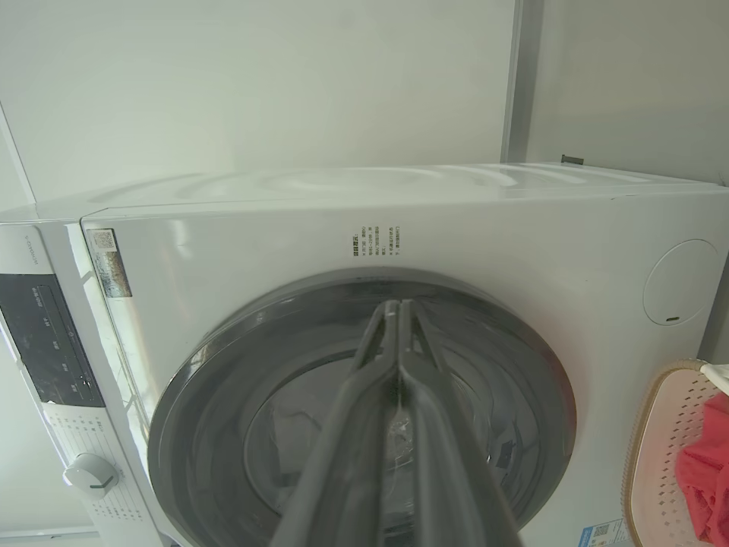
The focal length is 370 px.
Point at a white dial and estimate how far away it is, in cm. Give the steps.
Pixel: (89, 473)
Edges: (74, 461), (107, 492)
Size in pixels = √((107 − 74)² + (492 − 461)²) = 45 px
Actual size ≈ 5.5 cm
Distance from the camera = focal length × actual size / size in pixels = 370 × 5.5 / 45 = 45.2 cm
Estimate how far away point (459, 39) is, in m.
0.812
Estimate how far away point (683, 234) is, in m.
0.427
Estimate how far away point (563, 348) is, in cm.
45.4
